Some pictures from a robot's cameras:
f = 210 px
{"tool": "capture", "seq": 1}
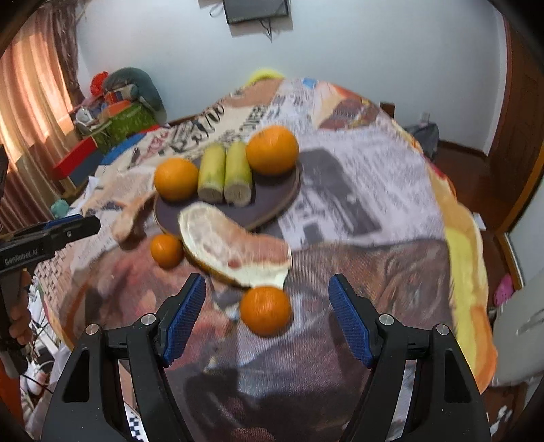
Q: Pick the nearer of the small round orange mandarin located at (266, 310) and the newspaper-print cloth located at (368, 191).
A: the small round orange mandarin
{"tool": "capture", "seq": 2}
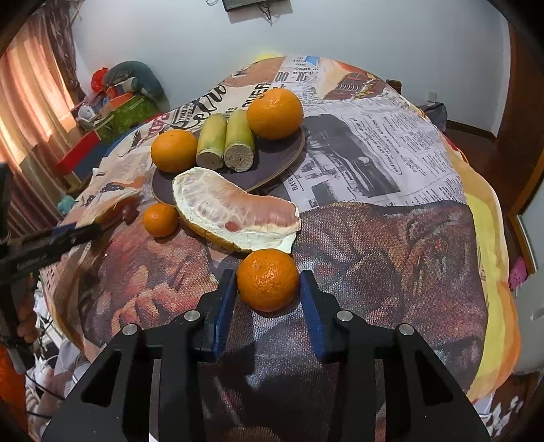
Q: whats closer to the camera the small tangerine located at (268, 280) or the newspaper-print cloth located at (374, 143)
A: the small tangerine
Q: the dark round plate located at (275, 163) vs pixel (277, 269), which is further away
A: the dark round plate located at (275, 163)
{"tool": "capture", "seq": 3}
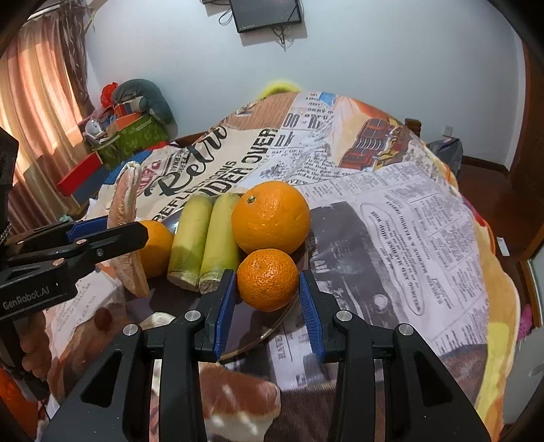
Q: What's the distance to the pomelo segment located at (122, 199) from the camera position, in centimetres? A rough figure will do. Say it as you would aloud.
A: eleven centimetres
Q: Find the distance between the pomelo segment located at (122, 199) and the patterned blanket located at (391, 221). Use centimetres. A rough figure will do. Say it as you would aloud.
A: twenty-four centimetres
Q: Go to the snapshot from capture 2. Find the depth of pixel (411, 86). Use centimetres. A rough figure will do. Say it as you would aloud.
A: one hundred one centimetres
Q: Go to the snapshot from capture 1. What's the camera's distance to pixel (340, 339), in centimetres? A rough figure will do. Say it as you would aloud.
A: thirteen centimetres
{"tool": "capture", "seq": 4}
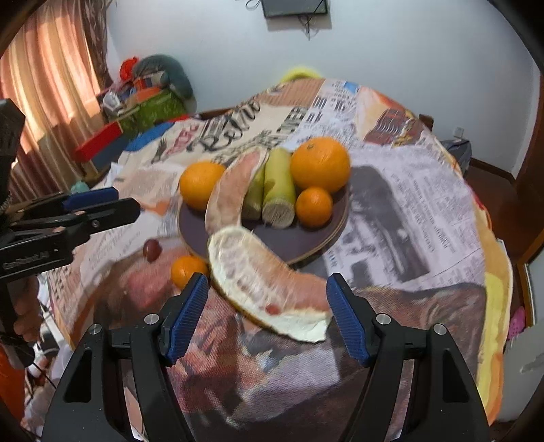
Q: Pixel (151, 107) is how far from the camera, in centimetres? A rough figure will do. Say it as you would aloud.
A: one hundred nineteen centimetres
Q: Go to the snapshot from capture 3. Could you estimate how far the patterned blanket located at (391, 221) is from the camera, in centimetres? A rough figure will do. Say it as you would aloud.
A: nineteen centimetres
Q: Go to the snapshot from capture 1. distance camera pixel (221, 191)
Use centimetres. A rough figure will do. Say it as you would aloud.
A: twenty-four centimetres
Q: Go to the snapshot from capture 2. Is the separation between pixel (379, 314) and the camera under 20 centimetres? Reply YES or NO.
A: YES
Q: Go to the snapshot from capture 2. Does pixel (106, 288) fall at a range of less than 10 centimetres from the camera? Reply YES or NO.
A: NO
